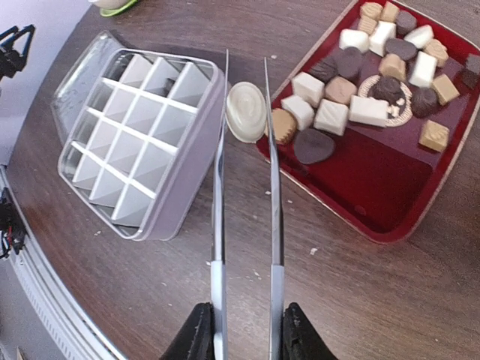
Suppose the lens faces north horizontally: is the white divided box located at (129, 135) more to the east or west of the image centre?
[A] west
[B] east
[A]
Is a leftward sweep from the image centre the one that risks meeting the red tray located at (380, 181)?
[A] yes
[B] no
[B]
